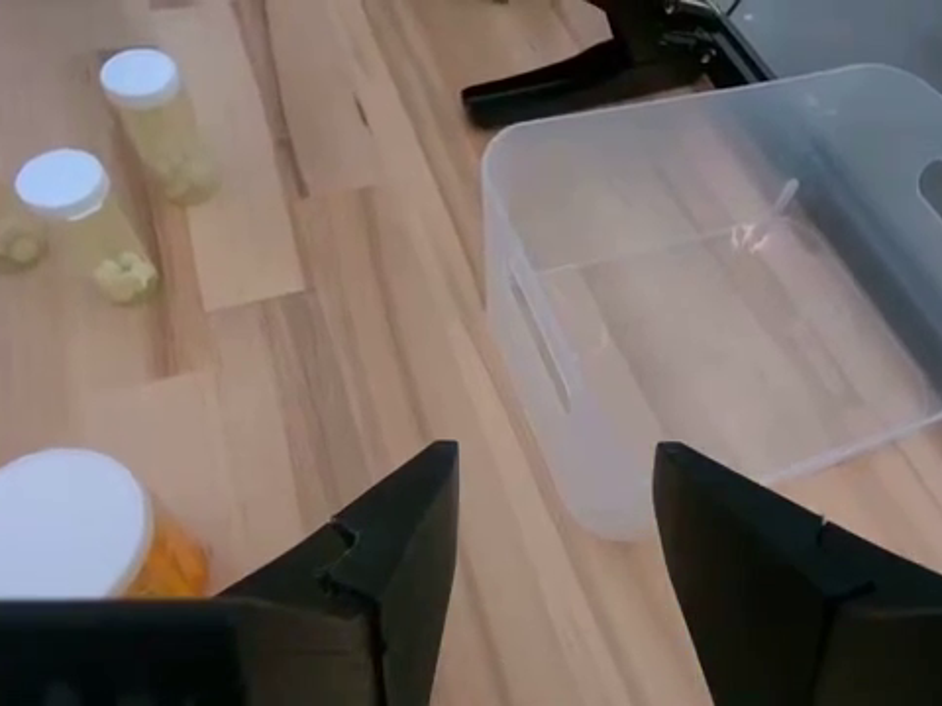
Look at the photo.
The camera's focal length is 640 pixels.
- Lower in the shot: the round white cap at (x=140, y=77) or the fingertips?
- the fingertips
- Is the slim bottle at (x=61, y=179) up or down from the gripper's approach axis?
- up
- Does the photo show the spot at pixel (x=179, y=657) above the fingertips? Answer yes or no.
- no
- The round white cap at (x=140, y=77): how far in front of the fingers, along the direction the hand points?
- ~0.162 m
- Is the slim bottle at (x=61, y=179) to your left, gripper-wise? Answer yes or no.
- yes
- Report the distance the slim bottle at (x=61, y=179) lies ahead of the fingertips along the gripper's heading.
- ~0.121 m
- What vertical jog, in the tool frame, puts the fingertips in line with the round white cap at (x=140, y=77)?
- up: 0.072 m
